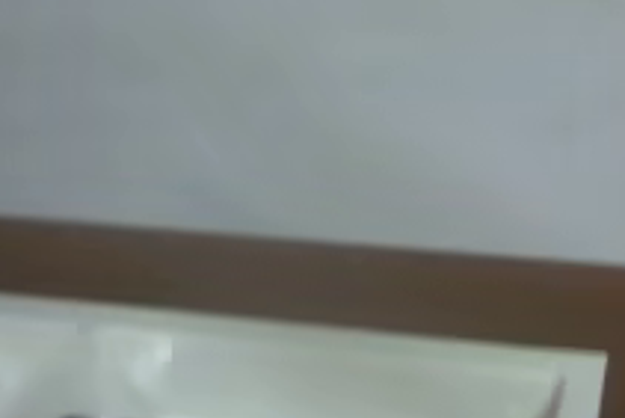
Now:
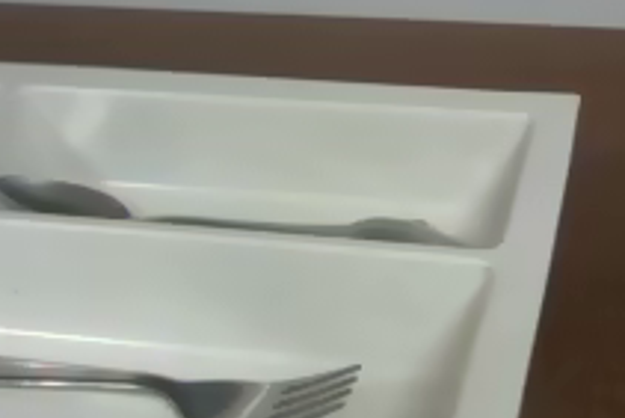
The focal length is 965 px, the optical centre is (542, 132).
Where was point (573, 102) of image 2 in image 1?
[600, 361]
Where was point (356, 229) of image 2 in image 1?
out of view
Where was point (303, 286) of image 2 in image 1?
out of view
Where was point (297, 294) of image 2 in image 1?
out of view
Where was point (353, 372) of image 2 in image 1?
out of view
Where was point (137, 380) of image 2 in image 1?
out of view
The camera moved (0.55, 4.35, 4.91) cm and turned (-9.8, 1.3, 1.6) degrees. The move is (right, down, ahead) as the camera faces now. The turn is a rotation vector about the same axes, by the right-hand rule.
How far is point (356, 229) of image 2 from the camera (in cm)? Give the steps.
Same point in image 1: out of view, so can't triangulate
Depth ≈ 42.3 cm
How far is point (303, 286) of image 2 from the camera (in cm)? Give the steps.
Same point in image 1: out of view, so can't triangulate
Depth ≈ 34.3 cm
